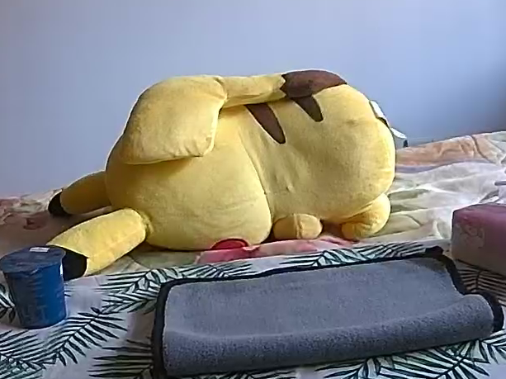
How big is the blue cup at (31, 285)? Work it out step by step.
Physical size ~ 7.9 cm
Edges: (31, 247), (33, 328)
Size in pixels = sqrt((33 - 31)**2 + (328 - 247)**2) = 81 px
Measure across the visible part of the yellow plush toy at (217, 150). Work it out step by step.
Physical size ~ 21.2 cm
Edges: (208, 76), (229, 239)
Size in pixels = sqrt((229 - 208)**2 + (239 - 76)**2) = 164 px
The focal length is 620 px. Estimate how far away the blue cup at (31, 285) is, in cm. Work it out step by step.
Distance = focal length * physical size / size in pixels = 620 * 7.9 / 81 = 60.5 cm
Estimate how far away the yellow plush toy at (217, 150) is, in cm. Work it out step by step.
Distance = focal length * physical size / size in pixels = 620 * 21.2 / 164 = 80.1 cm
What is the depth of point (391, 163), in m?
0.783
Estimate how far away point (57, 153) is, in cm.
180.2
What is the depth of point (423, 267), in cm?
60.1
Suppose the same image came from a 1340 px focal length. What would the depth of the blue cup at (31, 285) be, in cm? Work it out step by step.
Distance = focal length * physical size / size in pixels = 1340 * 7.9 / 81 = 130.7 cm
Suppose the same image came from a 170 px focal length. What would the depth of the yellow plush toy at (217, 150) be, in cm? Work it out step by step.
Distance = focal length * physical size / size in pixels = 170 * 21.2 / 164 = 22.0 cm
